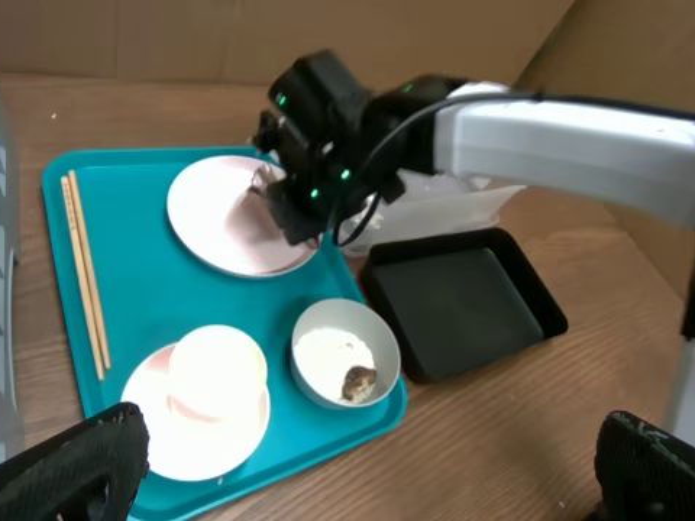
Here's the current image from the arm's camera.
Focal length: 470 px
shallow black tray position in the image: (466, 303)
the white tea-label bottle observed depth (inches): no white tea-label bottle visible
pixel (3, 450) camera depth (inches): 13.1
